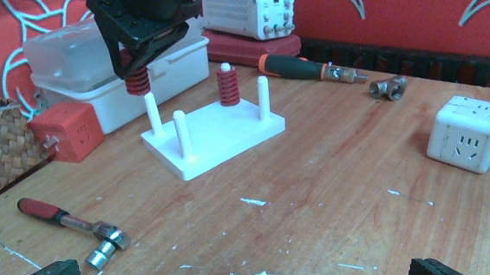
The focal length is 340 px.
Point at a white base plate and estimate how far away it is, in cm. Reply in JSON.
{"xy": [222, 131], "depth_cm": 44.2}
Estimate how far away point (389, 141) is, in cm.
40.9
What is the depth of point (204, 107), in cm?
50.6
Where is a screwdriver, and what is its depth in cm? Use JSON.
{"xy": [276, 65], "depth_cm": 58.5}
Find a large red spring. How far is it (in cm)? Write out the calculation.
Position in the image: (228, 83)
Opposite edges: (225, 63), (230, 105)
Span in the image = √((230 - 225)² + (105 - 63)²) = 42 px
True span ≈ 6.0 cm
Distance from the camera = focal length × true span / span in the image = 340 × 6.0 / 42 = 48.6 cm
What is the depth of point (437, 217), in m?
0.303
